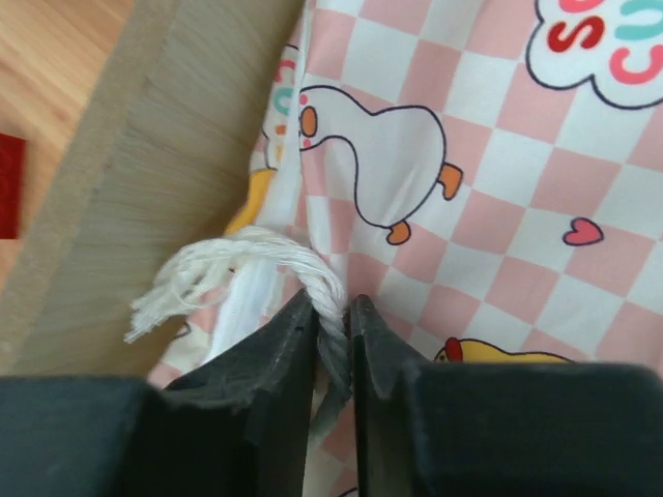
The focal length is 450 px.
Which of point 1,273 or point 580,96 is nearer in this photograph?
point 580,96

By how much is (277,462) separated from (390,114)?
9.4 centimetres

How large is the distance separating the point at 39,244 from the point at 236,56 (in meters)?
0.074

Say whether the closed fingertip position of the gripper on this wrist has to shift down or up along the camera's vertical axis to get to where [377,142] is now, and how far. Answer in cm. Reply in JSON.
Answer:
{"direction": "up", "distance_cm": 4.8}

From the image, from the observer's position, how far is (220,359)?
9.1 cm

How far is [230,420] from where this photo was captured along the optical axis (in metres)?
0.049

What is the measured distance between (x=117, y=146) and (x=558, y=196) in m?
0.111

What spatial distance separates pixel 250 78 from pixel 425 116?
58 mm

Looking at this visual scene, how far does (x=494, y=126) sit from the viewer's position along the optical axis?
0.116 m

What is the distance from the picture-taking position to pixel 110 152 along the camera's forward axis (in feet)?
0.364

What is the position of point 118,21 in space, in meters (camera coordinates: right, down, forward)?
(-0.131, -0.140, 0.276)

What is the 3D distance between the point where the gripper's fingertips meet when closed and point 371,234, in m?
0.028

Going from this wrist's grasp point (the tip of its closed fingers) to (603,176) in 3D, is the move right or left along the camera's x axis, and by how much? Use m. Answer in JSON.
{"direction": "right", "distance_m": 0.066}

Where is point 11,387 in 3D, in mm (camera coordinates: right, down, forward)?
(-24, 11, 35)

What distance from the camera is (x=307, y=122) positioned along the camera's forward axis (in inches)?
5.19

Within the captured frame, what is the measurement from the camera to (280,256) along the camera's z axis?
14.0 cm

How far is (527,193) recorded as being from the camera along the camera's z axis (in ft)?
0.372

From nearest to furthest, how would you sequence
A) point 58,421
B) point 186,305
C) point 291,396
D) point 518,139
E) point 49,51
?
point 58,421, point 291,396, point 518,139, point 186,305, point 49,51

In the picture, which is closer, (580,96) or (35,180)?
(580,96)

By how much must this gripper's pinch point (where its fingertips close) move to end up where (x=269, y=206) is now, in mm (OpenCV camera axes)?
(-21, -31, 2)

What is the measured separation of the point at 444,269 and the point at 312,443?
0.066 meters

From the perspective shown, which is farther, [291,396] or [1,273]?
[1,273]

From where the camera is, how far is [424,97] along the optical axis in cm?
12.3

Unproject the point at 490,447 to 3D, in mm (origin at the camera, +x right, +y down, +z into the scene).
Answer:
(11, 14, 30)

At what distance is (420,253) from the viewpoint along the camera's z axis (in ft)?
0.425

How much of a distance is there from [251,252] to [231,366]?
0.204 feet

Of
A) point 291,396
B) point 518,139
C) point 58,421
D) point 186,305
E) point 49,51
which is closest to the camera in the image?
point 58,421
